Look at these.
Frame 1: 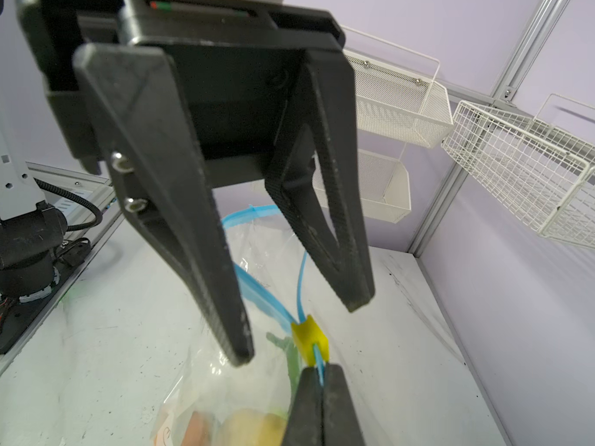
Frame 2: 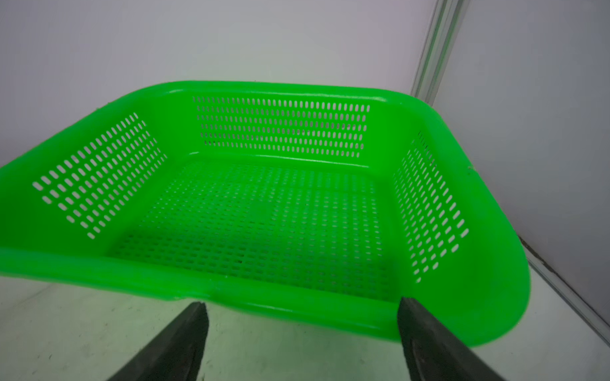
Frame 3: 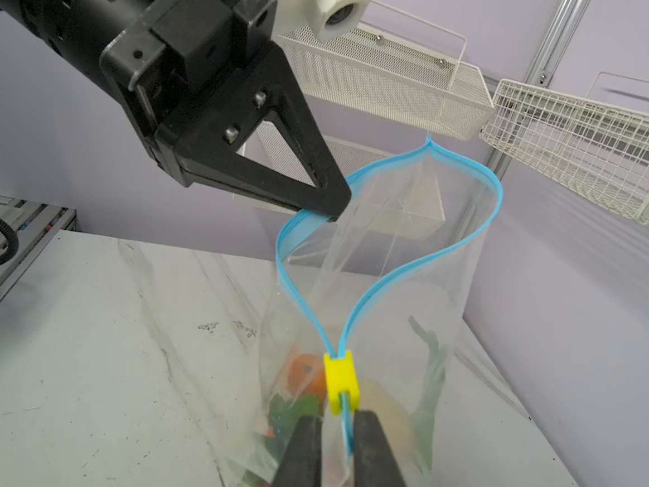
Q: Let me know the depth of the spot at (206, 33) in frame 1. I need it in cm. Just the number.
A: 8.7
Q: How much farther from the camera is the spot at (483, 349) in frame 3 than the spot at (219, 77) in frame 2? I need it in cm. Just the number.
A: 36.7
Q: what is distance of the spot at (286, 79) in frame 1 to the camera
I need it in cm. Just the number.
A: 10.8
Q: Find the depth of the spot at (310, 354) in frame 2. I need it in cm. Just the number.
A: 17.3
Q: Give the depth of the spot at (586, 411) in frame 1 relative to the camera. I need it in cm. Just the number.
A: 37.5
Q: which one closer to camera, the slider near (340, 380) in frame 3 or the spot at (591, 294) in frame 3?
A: slider near (340, 380) in frame 3
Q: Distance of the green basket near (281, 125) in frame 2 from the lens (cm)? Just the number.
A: 28.0
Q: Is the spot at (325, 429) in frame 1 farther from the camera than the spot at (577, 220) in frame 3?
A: No.
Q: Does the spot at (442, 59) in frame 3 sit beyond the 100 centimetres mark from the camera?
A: No.
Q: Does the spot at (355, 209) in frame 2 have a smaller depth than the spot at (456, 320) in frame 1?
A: Yes.
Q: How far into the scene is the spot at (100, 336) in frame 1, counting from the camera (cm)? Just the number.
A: 44.5
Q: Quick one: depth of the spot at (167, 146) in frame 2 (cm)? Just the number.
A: 30.0
